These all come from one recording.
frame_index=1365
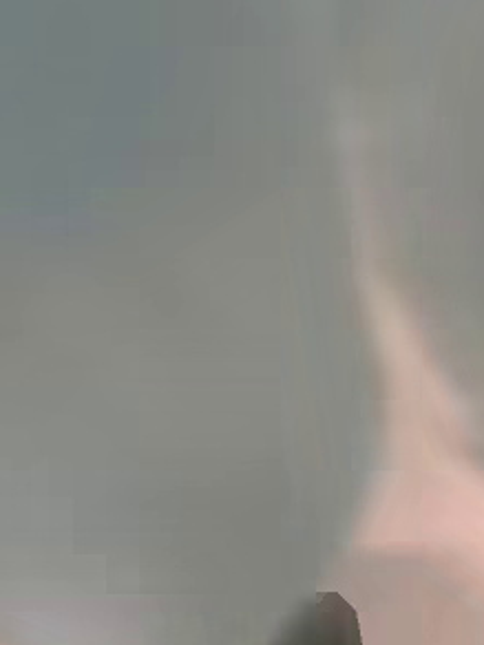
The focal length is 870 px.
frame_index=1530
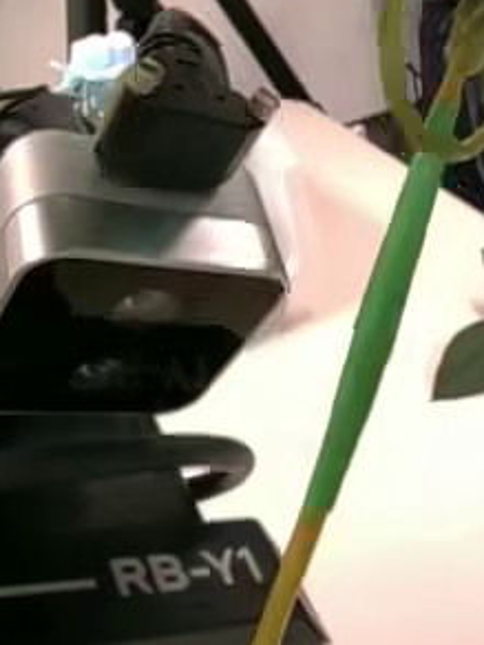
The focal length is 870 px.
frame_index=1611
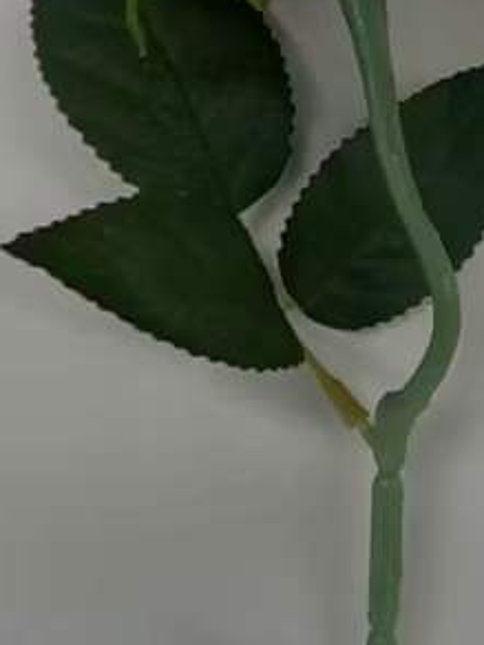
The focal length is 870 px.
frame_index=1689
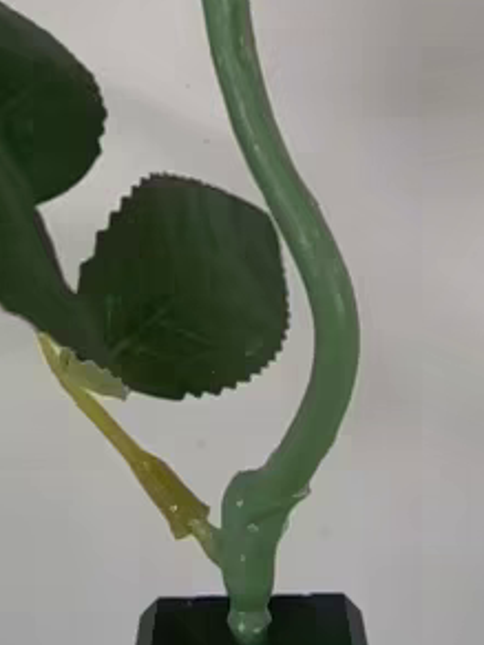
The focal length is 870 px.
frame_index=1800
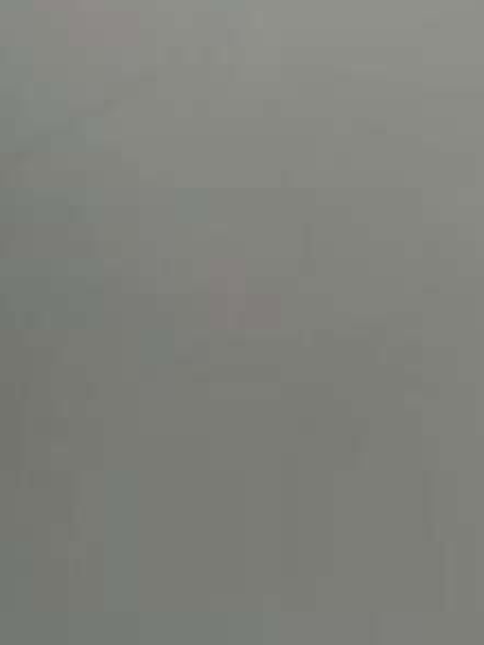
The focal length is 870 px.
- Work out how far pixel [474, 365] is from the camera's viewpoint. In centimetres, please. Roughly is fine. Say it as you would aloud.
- thirty-six centimetres
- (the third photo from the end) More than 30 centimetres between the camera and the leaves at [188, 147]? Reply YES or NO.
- NO
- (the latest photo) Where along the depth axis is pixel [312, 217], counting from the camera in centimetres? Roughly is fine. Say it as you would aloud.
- thirty-nine centimetres
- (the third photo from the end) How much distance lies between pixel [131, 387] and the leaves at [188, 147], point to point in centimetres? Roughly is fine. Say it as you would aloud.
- five centimetres
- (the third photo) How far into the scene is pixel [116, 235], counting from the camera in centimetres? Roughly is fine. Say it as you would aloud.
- fourteen centimetres
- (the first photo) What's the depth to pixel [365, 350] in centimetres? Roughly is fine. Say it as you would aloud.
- eleven centimetres
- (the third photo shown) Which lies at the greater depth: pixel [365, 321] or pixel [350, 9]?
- pixel [365, 321]
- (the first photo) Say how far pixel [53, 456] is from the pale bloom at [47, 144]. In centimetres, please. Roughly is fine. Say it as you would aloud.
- four centimetres
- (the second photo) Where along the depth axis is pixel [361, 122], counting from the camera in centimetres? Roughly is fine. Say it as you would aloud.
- two hundred fifty-three centimetres
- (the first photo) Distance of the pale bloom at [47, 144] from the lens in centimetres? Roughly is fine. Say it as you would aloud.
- eleven centimetres
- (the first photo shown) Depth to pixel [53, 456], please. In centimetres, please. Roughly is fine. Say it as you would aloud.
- twelve centimetres
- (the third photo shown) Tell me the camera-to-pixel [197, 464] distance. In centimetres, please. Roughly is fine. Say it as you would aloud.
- eighteen centimetres
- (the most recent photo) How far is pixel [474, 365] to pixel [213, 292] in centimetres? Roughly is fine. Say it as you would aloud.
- eleven centimetres
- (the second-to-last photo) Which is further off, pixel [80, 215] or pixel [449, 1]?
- pixel [80, 215]
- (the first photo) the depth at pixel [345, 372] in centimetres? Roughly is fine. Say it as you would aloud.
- twelve centimetres
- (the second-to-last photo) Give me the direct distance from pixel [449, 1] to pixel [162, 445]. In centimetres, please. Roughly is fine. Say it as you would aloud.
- twelve centimetres
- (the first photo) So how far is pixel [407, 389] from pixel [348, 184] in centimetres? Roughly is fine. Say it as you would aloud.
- three centimetres
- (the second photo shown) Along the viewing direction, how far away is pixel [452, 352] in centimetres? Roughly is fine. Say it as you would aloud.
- fifty-six centimetres
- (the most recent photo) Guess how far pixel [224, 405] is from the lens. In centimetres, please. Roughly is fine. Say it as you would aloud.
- thirty-seven centimetres
